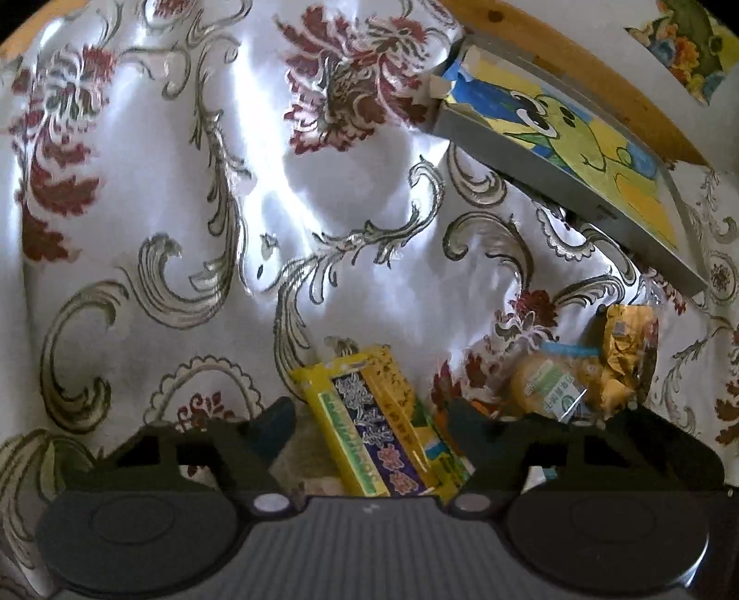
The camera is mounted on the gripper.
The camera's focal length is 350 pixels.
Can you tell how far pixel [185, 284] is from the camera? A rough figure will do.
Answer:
17 cm.
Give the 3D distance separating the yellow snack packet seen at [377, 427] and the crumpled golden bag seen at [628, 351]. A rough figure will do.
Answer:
24 cm.
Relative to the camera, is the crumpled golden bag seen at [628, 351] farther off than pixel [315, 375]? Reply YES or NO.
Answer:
YES.
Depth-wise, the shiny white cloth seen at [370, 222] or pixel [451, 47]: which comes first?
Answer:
The shiny white cloth seen at [370, 222].
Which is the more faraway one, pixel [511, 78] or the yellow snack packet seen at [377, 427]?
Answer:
Pixel [511, 78].
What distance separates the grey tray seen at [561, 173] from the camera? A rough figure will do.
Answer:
23 cm.
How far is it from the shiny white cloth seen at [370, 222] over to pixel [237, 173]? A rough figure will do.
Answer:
9 cm.
